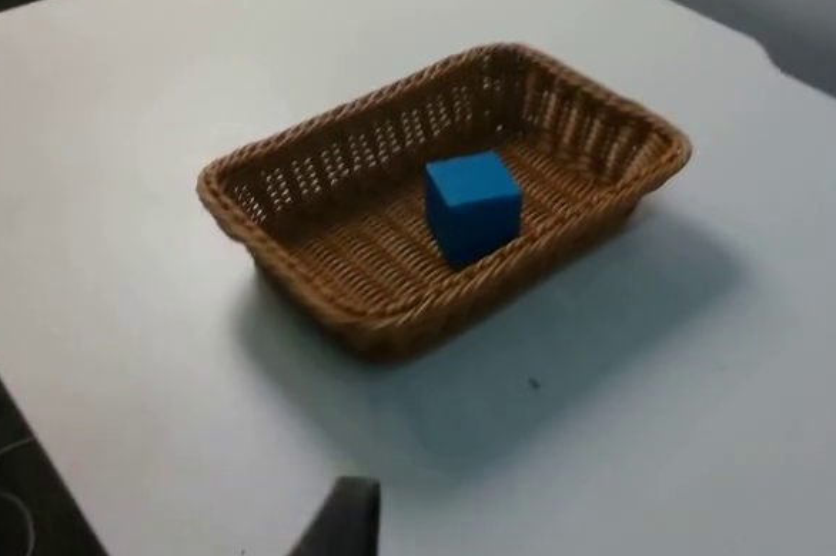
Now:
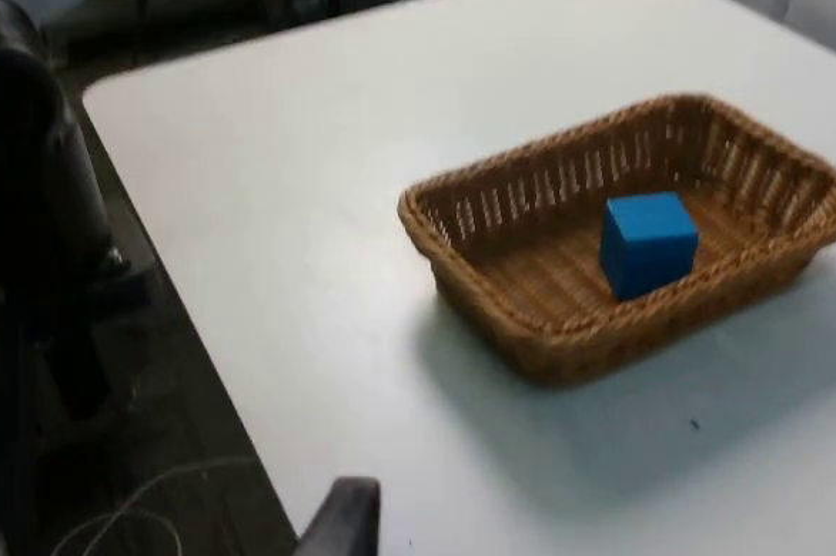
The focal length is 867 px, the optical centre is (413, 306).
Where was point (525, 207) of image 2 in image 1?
[344, 172]
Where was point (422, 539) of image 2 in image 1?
[255, 551]
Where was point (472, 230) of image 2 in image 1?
[288, 201]
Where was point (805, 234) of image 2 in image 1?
[627, 184]
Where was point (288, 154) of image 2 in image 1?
[81, 121]
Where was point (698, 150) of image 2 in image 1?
[520, 97]
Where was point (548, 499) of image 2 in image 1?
[387, 489]
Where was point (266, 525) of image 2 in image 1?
hidden
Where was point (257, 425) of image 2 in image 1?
[61, 443]
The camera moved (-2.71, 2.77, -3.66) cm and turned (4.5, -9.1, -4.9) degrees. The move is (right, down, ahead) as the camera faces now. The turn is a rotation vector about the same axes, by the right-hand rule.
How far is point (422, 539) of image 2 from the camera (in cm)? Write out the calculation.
In image 1: (255, 551)
Lens distortion: small
With the camera's turn undone = (255, 551) rotated by (-4.5, 9.1, 4.9) degrees = (369, 612)
Shift in y = 612 − 539 = 73 px
Pixels from centre = 612 − 306 = 306 px
Depth = (focal length × move down − pixels from centre × move ahead) ÷ shift = (867 × 2.77 − 306 × (-3.66)) ÷ 73 = (2401.59 − (-1119.96)) ÷ 73 = 3521.55 ÷ 73 = 48.2 cm
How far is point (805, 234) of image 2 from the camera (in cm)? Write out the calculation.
In image 1: (627, 184)
Lens distortion: small
With the camera's turn undone = (627, 184) rotated by (-4.5, 9.1, 4.9) degrees = (785, 274)
Shift in y = 274 − 234 = 40 px
Pixels from centre = 274 − 306 = -32 px
Depth = (focal length × move down − pixels from centre × move ahead) ÷ shift = (867 × 2.77 − (-32) × (-3.66)) ÷ 40 = (2401.59 − 117.12) ÷ 40 = 2284.47 ÷ 40 = 57.1 cm
